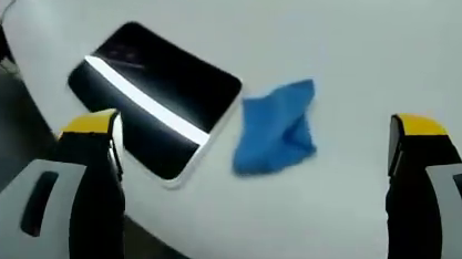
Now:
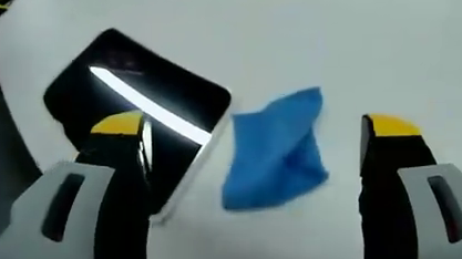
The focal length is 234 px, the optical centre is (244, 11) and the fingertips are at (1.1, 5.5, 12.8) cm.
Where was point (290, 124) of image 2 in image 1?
[289, 107]
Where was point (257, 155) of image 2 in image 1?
[262, 131]
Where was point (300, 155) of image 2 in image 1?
[294, 132]
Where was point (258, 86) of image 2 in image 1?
[263, 77]
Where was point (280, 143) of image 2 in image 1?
[281, 122]
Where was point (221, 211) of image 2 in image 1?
[231, 176]
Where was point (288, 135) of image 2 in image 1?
[287, 116]
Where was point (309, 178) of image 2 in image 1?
[301, 151]
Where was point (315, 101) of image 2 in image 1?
[309, 90]
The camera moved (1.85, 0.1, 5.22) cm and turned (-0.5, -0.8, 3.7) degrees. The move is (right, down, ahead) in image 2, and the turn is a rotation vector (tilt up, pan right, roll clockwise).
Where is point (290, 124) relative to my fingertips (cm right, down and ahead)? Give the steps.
In image 1: (289, 107)
Lens distortion: too large to triangulate
Estimated depth ≈ 17.9 cm
Right of the camera ≈ 3.9 cm
Down from the camera ≈ 9.6 cm
From the fingertips = (right, down, depth) - fingertips = (3.9, 9.6, 17.9) - (1.1, 5.5, 12.8) = (2.8, 4.1, 5.1) cm
Would closing now pinch that exact spot? no
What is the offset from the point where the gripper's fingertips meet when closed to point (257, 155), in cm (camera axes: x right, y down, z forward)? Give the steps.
In image 1: (262, 131)
Lens distortion: too large to triangulate
Estimated depth ≈ 16.5 cm
Right of the camera ≈ 1.1 cm
Down from the camera ≈ 11.8 cm
From the fingertips = (right, down, depth) - fingertips = (1.1, 11.8, 16.5) - (1.1, 5.5, 12.8) = (0.0, 6.3, 3.7) cm
Would closing now pinch that exact spot? no
